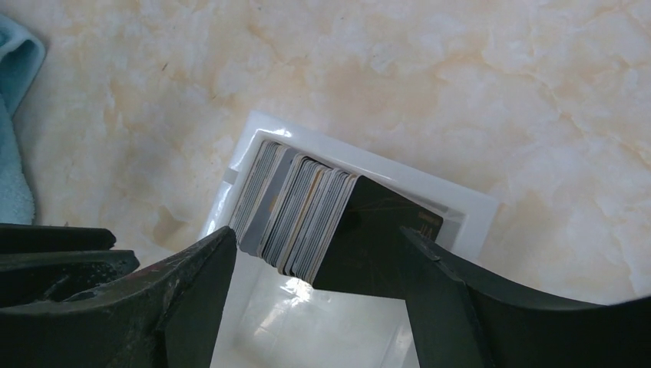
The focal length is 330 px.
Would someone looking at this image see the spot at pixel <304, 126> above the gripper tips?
Yes.
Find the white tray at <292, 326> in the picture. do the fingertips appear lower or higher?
Higher.
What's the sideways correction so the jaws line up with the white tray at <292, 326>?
1.9 cm left.
